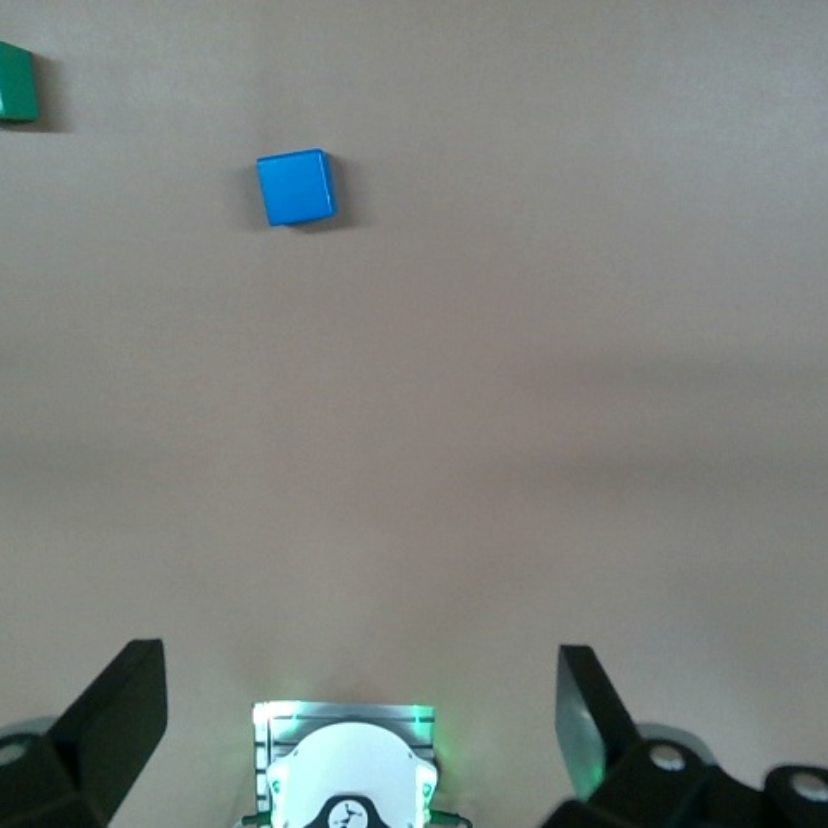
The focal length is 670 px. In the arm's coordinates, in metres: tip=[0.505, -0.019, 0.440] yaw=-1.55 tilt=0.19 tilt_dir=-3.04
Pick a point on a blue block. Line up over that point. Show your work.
Blue block: pixel (295, 180)
Where the gripper would land: (387, 333)
Error right in the picture: about -0.065 m
Error up in the picture: about 0.125 m
Picture right, in the arm's axes = (cos(yaw), sin(yaw)) = (cos(-1.55), sin(-1.55)) = (0.021, -1.000)
Picture up, in the arm's axes = (-sin(yaw), cos(yaw)) = (1.000, 0.021)
Move = error right * picture right + error up * picture up = -0.065 * (0.021, -1.000) + 0.125 * (1.000, 0.021) = (0.124, 0.068) m
New position = tip + move = (0.505, -0.019) + (0.124, 0.068) = (0.629, 0.049) m
Length of the move = sqrt(0.124^2 + 0.068^2) = 0.141 m
Lined up before the move (within 0.02 m)? 0.141 >= 0.02, so no
